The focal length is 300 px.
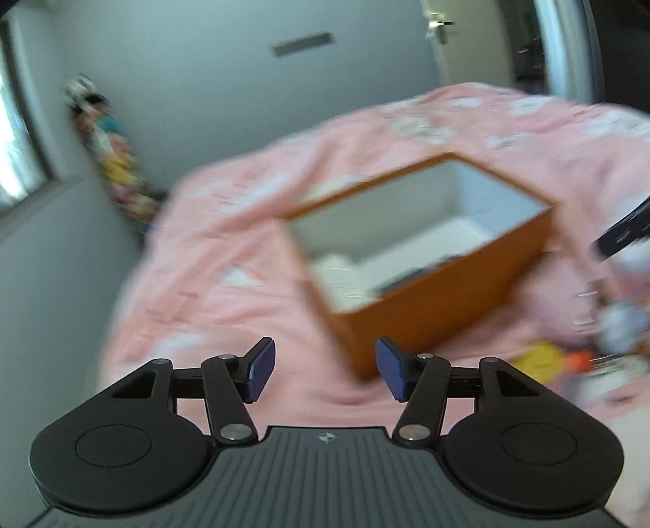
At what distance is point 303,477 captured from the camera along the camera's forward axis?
0.156ft

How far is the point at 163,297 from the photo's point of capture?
1.570 feet

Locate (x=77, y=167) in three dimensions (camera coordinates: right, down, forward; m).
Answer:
(-1.588, -0.664, 1.367)

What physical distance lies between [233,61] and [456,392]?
7.235 feet

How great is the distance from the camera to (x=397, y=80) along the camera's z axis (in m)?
1.86

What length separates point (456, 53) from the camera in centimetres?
167.8

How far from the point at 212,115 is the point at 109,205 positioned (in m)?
0.96

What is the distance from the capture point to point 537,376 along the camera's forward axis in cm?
24.7

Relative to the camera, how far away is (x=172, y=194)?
2.02 m

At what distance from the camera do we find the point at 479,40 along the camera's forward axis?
1.63 meters

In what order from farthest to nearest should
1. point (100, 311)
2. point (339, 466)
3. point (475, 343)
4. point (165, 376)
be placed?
point (100, 311)
point (475, 343)
point (165, 376)
point (339, 466)

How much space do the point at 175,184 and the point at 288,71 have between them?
1.15 m

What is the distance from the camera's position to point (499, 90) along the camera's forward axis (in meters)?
1.04

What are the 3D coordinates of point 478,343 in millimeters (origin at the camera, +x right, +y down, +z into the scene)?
(173, 81, 303)

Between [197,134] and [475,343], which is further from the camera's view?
[197,134]

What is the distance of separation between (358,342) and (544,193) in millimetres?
353

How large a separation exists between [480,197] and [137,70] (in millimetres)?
2249

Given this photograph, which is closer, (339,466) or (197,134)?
(339,466)

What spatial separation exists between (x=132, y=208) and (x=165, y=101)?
0.79 meters

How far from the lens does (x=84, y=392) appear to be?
0.98 m

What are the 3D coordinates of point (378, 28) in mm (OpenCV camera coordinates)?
(385, -1733, 1613)

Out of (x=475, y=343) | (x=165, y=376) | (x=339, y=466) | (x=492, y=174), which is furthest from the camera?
(x=492, y=174)
